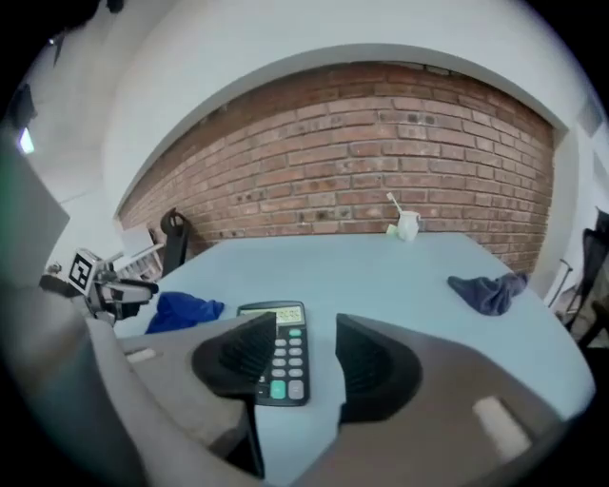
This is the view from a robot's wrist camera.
Prompt: For the log: distance between the spot at (206, 257) and the calculator at (283, 358)?
(1) 23.9 in
(2) 224.2 in
(3) 106.2 in
(4) 50.4 in
Response: (1)

Prompt: Less than 10 in between the lens and the calculator at (283, 358)?
(1) Yes
(2) No
Response: (1)

Prompt: I want to know how far the cloth at (181, 311) is from the camera.
(1) 2.5 in
(2) 4.8 in
(3) 9.3 in
Response: (3)

Prompt: I want to know how far the spot at (279, 183) is from the camera.
(1) 23.2 in
(2) 48.0 in
Response: (1)

Prompt: How far into the scene is the spot at (212, 142), counting from the camera?
(1) 23.0 in
(2) 11.2 in
(3) 2.6 in
(4) 5.4 in
Response: (1)

Prompt: the camera and the spot at (363, 139) more than 30 in apart?
(1) No
(2) Yes
Response: (1)

Prompt: Which one is closer up, the spot at (206, 257) or the spot at (199, 212)?
(1) the spot at (199, 212)
(2) the spot at (206, 257)
Response: (2)

Prompt: I'm wondering how far the spot at (383, 221) is from the spot at (199, 212).
(1) 159.6 in
(2) 20.4 in
(3) 80.4 in
(4) 40.5 in
Response: (4)

